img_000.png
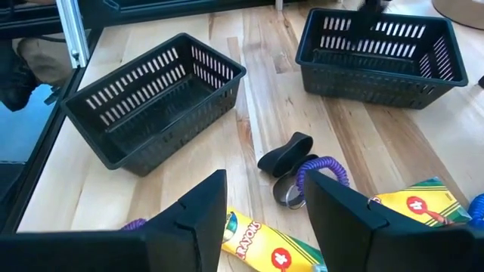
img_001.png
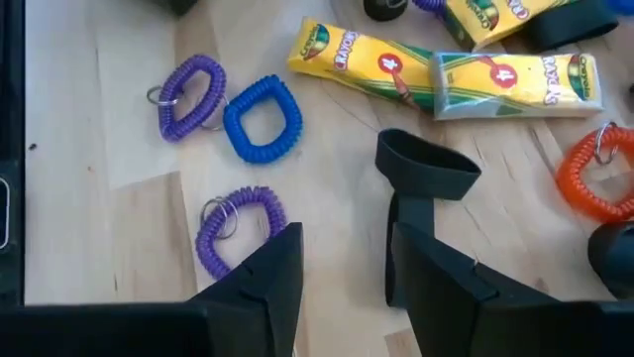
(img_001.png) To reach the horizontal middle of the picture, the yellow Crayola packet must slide left.
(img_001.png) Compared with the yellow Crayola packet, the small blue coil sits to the left in the photo.
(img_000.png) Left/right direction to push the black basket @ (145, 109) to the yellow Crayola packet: right.
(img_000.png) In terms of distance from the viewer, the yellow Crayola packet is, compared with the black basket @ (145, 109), closer.
